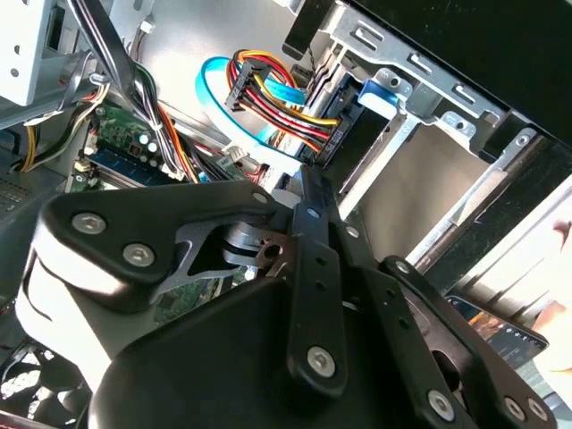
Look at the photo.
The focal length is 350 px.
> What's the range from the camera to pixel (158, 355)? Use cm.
6.0 centimeters
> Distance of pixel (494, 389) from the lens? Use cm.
8.2 centimeters
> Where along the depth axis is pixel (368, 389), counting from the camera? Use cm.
7.2 centimeters
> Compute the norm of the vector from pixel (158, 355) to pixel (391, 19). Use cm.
12.5 centimeters
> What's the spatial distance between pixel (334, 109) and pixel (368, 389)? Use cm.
12.3 centimeters
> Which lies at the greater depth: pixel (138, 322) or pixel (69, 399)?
pixel (69, 399)
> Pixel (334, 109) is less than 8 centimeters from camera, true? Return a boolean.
false
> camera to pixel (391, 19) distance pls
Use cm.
12.2 centimeters
